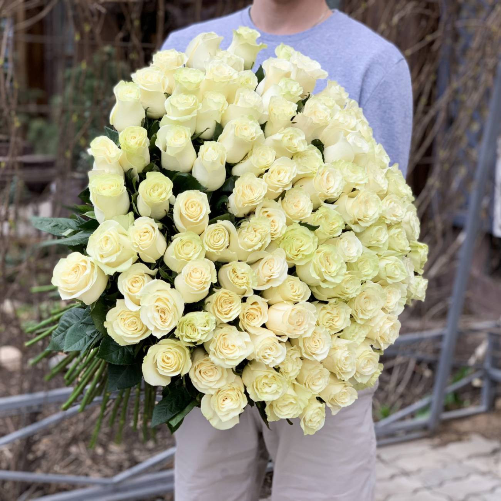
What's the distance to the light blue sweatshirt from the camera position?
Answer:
1.73 metres
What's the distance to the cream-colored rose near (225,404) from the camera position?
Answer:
1.37 metres
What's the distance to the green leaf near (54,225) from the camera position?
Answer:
1.50 metres
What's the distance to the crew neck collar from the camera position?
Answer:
1.80 metres
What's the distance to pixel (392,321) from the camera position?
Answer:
1.48 metres
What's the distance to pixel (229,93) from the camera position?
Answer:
1.46 metres
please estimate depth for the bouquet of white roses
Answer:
1.38 metres
